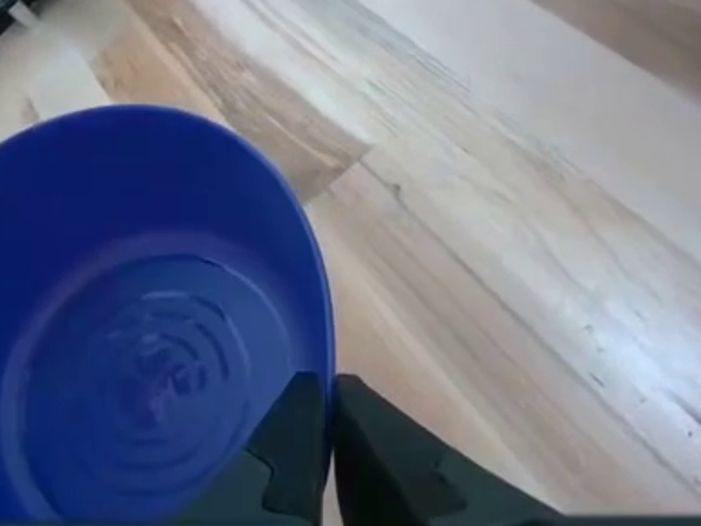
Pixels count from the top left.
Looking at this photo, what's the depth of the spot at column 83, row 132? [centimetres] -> 14.0 centimetres
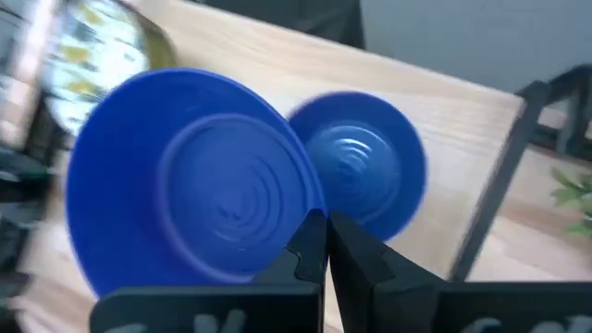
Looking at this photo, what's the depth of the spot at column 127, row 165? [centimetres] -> 14.6 centimetres
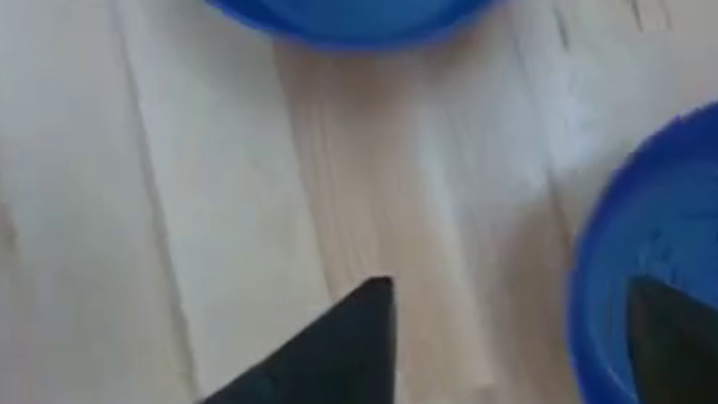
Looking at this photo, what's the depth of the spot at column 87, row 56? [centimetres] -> 22.3 centimetres
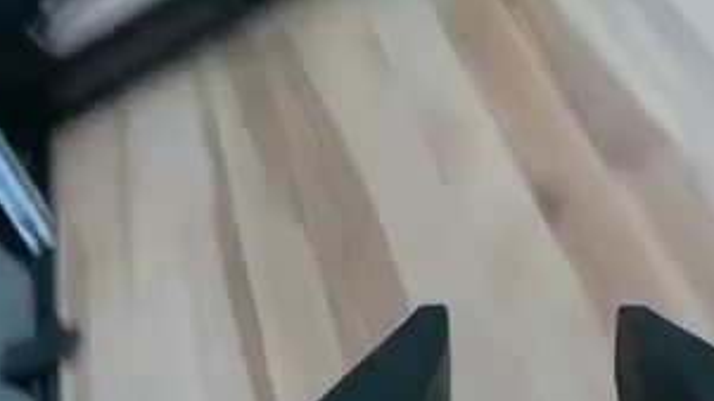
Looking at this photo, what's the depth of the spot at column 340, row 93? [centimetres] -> 54.1 centimetres
